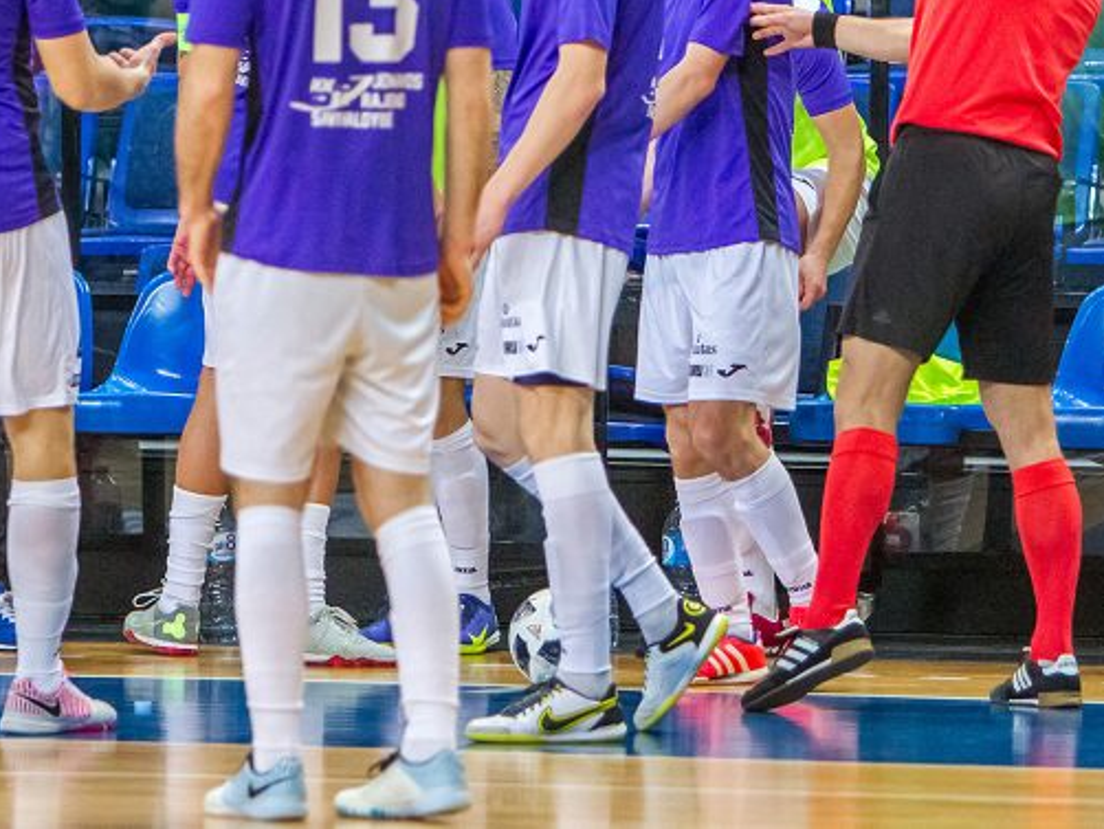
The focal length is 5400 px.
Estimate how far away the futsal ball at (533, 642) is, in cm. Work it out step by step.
Opposite edges: (527, 597), (541, 683)
Real size ≈ 20.3 cm
Size in the image = √((541 − 527)² + (683 − 597)²) = 87 px
Distance from the camera = focal length × real size / size in the image = 5400 × 20.3 / 87 = 1260.0 cm
